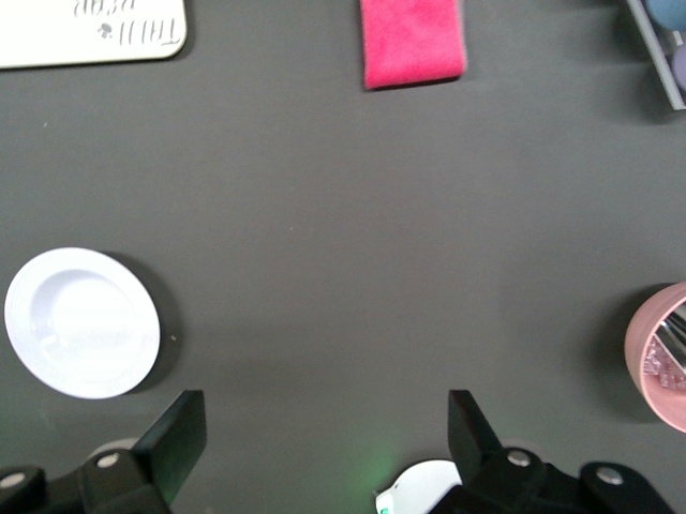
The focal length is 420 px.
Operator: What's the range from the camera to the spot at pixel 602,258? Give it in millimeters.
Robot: 541 millimeters
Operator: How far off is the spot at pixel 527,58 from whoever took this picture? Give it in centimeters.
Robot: 49.9 centimeters
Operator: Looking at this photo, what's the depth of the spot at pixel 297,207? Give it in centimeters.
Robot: 55.2 centimeters
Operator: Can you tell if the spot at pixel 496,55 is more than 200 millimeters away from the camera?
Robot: yes
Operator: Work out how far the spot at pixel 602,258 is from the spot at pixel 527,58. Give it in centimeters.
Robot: 27.3 centimeters
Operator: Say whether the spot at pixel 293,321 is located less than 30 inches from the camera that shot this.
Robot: yes
